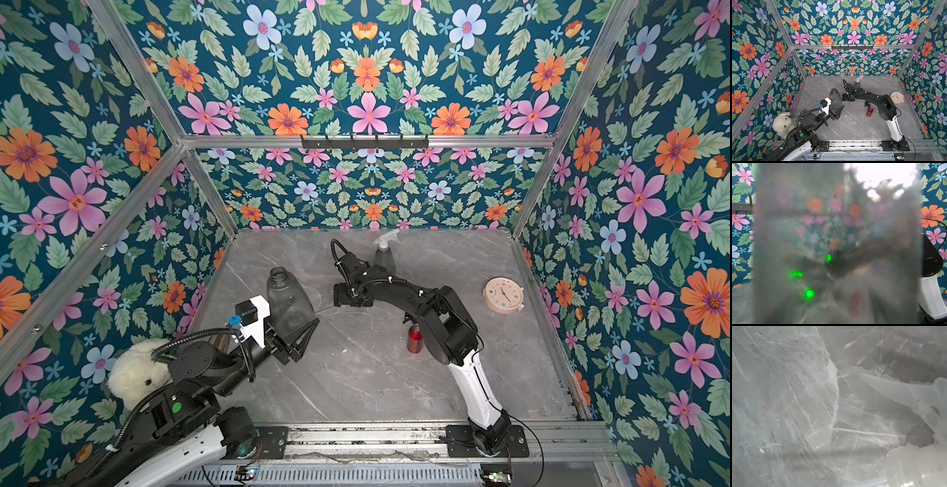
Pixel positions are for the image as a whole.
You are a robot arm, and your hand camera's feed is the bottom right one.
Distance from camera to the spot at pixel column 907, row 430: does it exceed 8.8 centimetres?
Yes.

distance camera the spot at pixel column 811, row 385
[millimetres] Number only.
188

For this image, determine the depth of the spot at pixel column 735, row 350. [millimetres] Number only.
250

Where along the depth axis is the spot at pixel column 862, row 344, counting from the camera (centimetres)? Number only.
15.2

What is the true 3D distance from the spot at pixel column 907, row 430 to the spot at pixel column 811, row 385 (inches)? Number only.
3.6

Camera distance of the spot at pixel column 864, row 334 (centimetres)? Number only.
15.0

